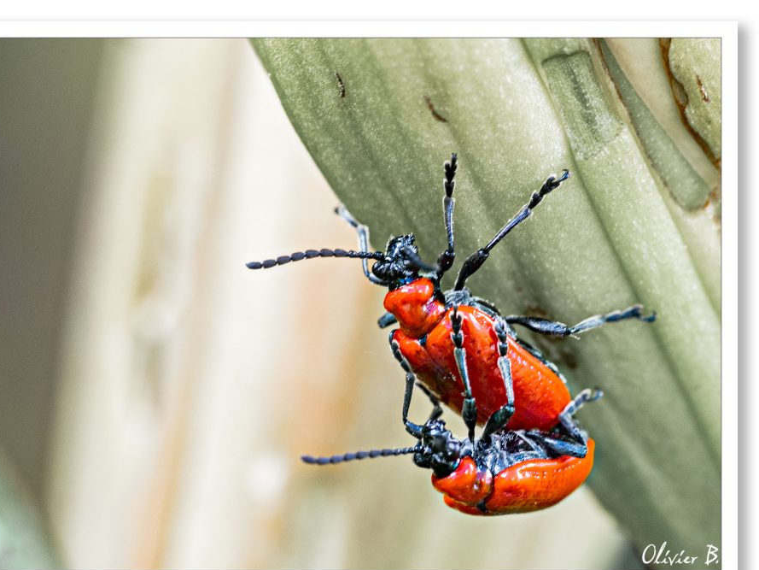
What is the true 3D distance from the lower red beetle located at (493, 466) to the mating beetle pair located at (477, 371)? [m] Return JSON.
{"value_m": 0.004}
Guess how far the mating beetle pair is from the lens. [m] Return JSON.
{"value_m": 0.038}
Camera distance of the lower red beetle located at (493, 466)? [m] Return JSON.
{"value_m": 0.040}
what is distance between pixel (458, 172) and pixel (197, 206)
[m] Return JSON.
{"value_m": 0.014}
